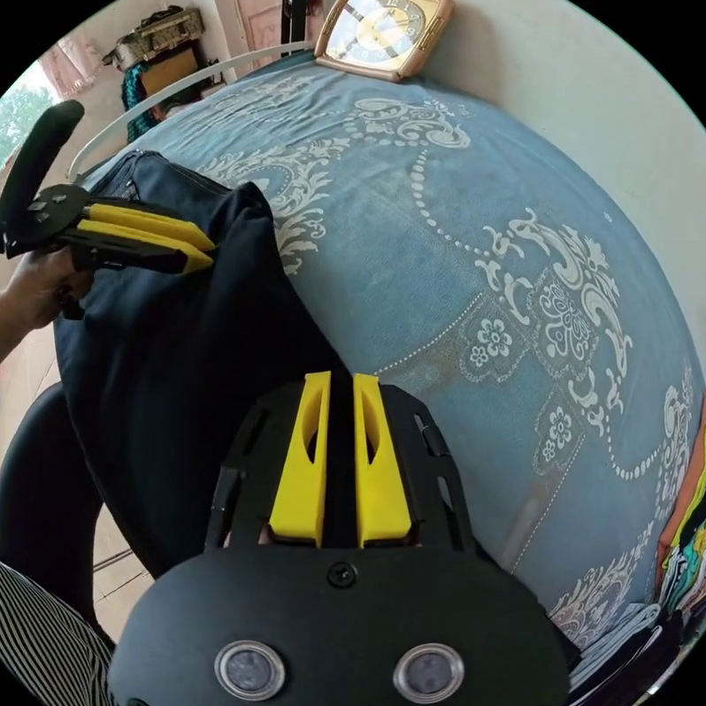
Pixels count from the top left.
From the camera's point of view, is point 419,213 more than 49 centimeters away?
no
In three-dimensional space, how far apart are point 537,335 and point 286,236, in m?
0.288 meters
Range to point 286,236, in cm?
25.2 centimeters.
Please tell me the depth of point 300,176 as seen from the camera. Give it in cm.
28.4 centimeters, roughly.
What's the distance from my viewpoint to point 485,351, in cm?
That's 21.7 centimeters.
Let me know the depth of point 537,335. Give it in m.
Depth: 0.223 meters.
